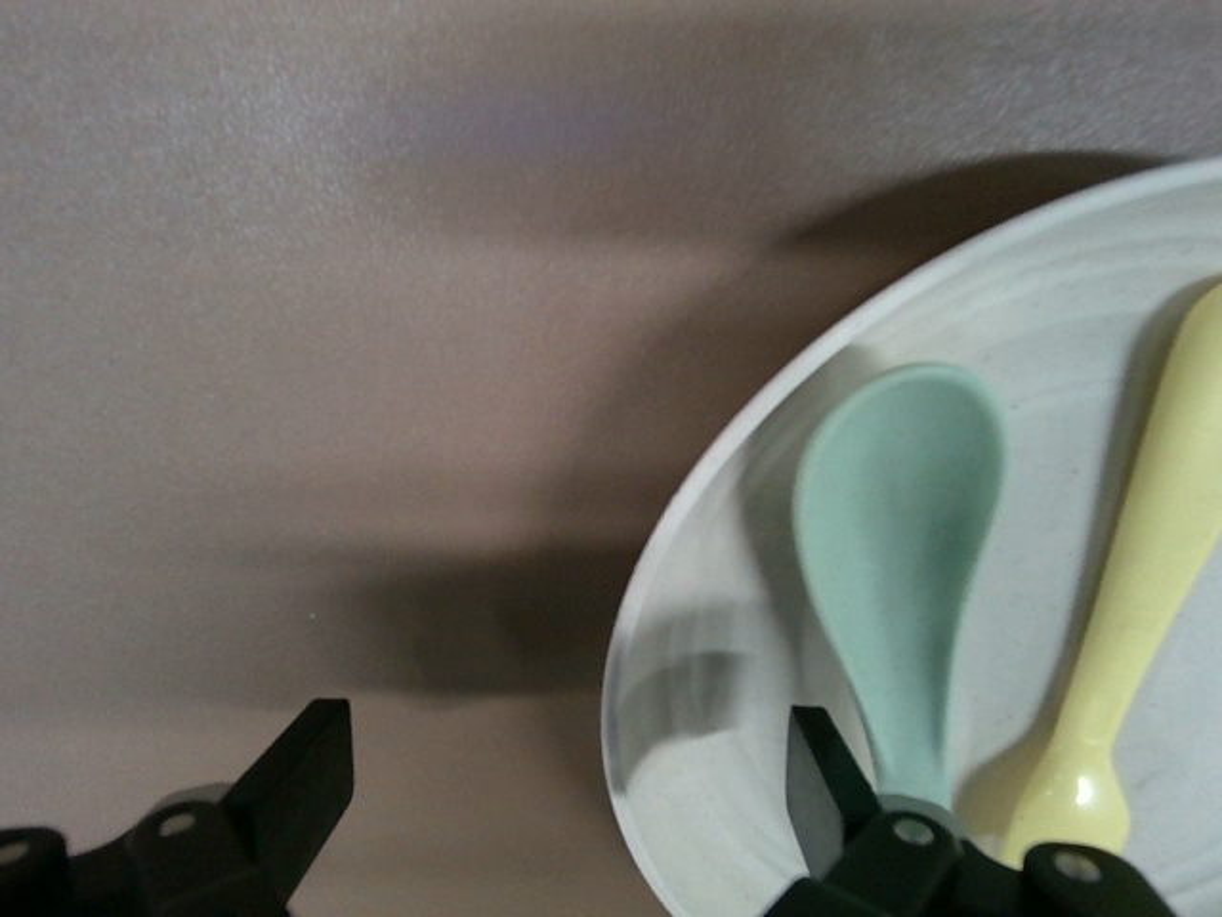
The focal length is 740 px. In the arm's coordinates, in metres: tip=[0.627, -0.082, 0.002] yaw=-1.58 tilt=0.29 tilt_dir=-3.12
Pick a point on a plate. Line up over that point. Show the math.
Plate: at (1058, 304)
Where the gripper would land: (571, 728)
Offset right in the picture ~ 0.091 m
Offset up in the picture ~ 0.095 m
Picture right, in the arm's axes = (cos(yaw), sin(yaw)) = (cos(-1.58), sin(-1.58)) = (-0.009, -1.000)
Picture up, in the arm's axes = (-sin(yaw), cos(yaw)) = (1.000, -0.009)
Move = offset right * picture right + offset up * picture up = 0.091 * (-0.009, -1.000) + 0.095 * (1.000, -0.009) = (0.094, -0.092) m
Goal = tip + move = (0.627, -0.082) + (0.094, -0.092) = (0.721, -0.174) m
Distance to move = sqrt(0.094**2 + (-0.092)**2) = 0.132 m
Lined up to begin with (within 0.02 m)? 0.132 >= 0.02, so no
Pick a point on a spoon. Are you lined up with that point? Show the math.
Spoon: at (898, 488)
Where the gripper would land: (571, 728)
Offset right in the picture ~ 0.063 m
Offset up in the picture ~ 0.063 m
Picture right, in the arm's axes = (cos(yaw), sin(yaw)) = (cos(-1.58), sin(-1.58)) = (-0.009, -1.000)
Picture up, in the arm's axes = (-sin(yaw), cos(yaw)) = (1.000, -0.009)
Move = offset right * picture right + offset up * picture up = 0.063 * (-0.009, -1.000) + 0.063 * (1.000, -0.009) = (0.062, -0.064) m
Goal = tip + move = (0.627, -0.082) + (0.062, -0.064) = (0.689, -0.146) m
Distance to move = sqrt(0.062**2 + (-0.064)**2) = 0.089 m
Lined up (within 0.02 m)? 0.089 >= 0.02, so no
